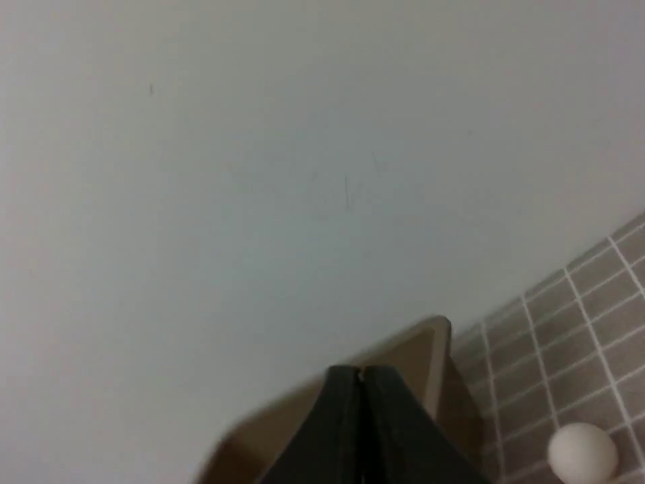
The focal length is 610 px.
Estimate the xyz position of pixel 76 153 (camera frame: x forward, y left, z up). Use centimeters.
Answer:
(57.3, 22.6, 8.1)

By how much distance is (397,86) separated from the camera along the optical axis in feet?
1.716

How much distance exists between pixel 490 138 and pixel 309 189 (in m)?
0.170

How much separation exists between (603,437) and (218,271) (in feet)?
1.266

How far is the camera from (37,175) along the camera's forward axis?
23.08 inches

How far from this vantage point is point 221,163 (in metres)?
0.566

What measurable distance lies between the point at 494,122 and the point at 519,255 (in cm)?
13.9

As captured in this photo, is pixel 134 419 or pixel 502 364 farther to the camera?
pixel 134 419

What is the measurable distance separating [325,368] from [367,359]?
14.4 centimetres

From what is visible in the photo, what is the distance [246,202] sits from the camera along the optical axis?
1.913ft

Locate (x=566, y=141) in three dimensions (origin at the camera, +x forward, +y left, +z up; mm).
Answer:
(538, -216, 89)

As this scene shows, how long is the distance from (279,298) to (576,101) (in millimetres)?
337

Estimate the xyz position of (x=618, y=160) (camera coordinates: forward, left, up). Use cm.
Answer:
(54.3, -26.6, 7.3)

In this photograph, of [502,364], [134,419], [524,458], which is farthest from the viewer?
[134,419]

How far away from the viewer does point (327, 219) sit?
0.587 m

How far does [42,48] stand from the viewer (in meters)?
0.527

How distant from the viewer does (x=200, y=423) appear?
28.67 inches

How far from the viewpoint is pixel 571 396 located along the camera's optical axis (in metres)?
0.467

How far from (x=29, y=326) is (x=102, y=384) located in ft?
0.337

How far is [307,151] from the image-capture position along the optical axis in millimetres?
555

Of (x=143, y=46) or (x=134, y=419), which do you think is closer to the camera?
(x=143, y=46)

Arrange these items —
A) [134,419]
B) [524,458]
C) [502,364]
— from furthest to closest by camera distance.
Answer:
[134,419] > [502,364] > [524,458]

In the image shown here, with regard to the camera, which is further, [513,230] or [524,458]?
[513,230]
